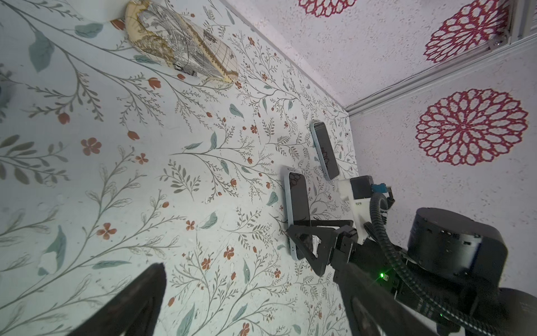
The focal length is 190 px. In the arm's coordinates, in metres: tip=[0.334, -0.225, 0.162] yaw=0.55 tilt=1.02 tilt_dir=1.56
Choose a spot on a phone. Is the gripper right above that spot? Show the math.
Phone: pixel (321, 139)
Where the gripper would land: (162, 254)
Offset right in the image ≈ 0.351 m
Offset up in the image ≈ 0.240 m
Image right, in the arm's axes = (cos(yaw), sin(yaw)) = (cos(0.55), sin(0.55)) = (0.853, 0.523)
Image up, in the arm's axes = (-sin(yaw), cos(yaw)) = (-0.523, 0.853)
Move = offset right × image right + offset up × image up = 0.351 × (0.853, 0.523) + 0.240 × (-0.523, 0.853) = (0.174, 0.388) m
Target = tip + move = (0.334, -0.225) + (0.174, 0.388) = (0.508, 0.163) m
Distance to move = √(0.174² + 0.388²) = 0.425 m
Lined up (within 0.02 m)? 0.425 ≥ 0.02, so no
